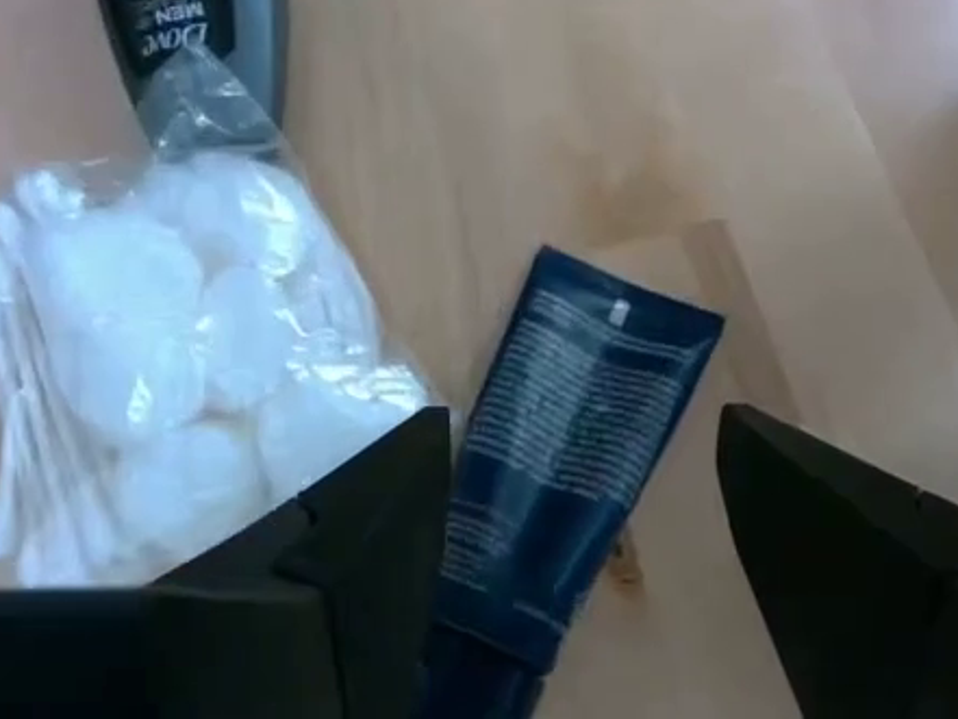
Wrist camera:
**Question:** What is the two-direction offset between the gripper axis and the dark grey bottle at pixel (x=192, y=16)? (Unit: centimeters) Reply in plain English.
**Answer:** The in-plane displacement from the gripper axis to the dark grey bottle at pixel (x=192, y=16) amounts to 8.4 centimetres left and 6.4 centimetres up.

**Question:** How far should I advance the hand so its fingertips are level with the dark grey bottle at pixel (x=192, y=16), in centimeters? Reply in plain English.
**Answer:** The remaining forward travel before the fingers are even with the dark grey bottle at pixel (x=192, y=16) is 6.9 centimetres.

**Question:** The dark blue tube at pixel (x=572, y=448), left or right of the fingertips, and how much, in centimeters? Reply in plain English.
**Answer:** The left/right gap between the gripper fingers and the dark blue tube at pixel (x=572, y=448) measures 0.3 centimetres left.

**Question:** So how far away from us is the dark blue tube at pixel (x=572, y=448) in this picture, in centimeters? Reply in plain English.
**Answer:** The dark blue tube at pixel (x=572, y=448) has a depth from the camera of 13.8 centimetres.

